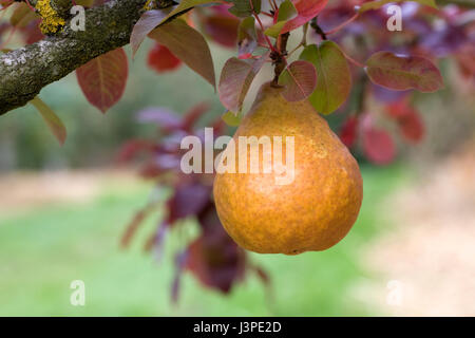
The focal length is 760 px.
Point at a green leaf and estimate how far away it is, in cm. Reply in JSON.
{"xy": [328, 76], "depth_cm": 45.3}
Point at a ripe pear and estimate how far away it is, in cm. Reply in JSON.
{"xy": [296, 200], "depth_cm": 40.6}
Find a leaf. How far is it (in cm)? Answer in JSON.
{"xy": [403, 72], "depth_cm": 46.0}
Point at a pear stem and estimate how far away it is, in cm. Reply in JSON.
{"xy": [280, 57], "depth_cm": 43.6}
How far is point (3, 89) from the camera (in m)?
0.421
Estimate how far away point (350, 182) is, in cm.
42.0
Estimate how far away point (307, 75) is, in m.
0.419
